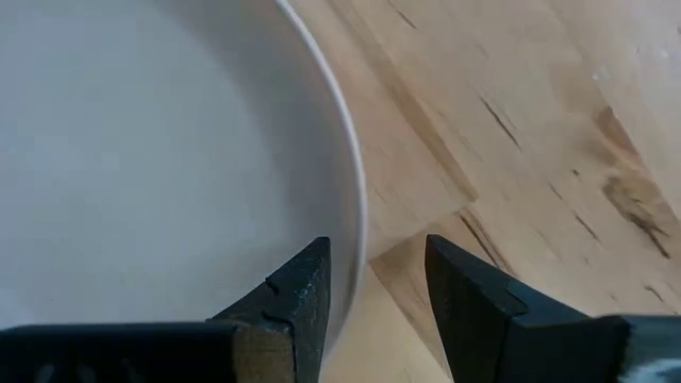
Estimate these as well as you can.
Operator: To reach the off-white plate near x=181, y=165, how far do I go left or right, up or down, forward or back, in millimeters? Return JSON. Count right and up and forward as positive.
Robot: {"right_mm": -71, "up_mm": 21, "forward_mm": 24}
